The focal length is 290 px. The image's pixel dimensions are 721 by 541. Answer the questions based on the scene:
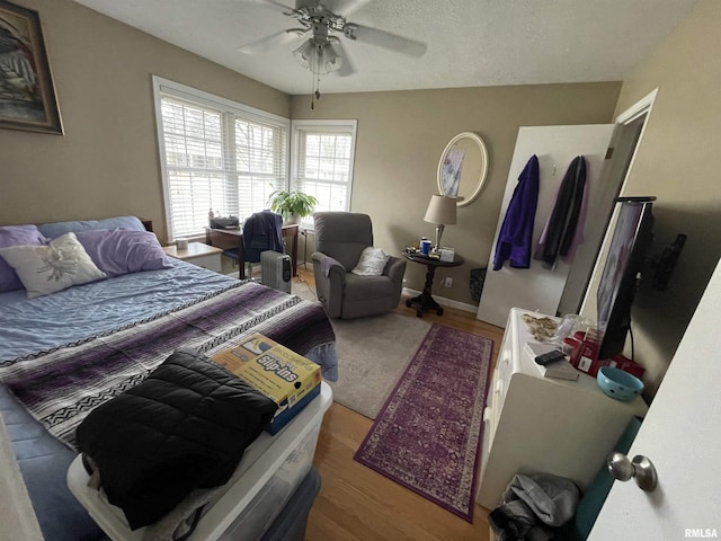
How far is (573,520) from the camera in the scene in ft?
3.63

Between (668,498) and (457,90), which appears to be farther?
(457,90)

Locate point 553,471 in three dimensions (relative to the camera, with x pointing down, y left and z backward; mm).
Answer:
(853, -820, -1212)

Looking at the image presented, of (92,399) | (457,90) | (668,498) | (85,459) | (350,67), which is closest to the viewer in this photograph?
(668,498)

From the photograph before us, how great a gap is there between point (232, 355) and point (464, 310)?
306 cm

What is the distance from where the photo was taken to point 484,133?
297 centimetres

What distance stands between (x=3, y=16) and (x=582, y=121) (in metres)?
4.28

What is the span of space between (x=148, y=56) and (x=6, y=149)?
1274 mm

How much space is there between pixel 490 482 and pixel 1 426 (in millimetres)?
1606

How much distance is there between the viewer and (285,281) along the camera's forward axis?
9.69ft

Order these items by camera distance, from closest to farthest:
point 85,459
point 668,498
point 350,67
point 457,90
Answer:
1. point 668,498
2. point 85,459
3. point 350,67
4. point 457,90

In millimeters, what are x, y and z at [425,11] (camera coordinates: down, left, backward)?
(-1582, -396, -1748)

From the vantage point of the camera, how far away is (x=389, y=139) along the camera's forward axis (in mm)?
3441

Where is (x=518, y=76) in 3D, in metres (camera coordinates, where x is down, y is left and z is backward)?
(-1.73, -1.41, -2.54)

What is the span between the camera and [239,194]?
12.0 feet

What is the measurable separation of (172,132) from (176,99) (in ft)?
1.00

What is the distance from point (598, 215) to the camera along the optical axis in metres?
2.66

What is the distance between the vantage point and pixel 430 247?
3.18 metres

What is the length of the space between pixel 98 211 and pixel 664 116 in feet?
12.7

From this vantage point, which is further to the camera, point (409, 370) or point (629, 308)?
point (409, 370)

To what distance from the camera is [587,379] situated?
3.83 feet

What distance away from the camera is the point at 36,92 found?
1916mm

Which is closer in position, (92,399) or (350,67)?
(92,399)
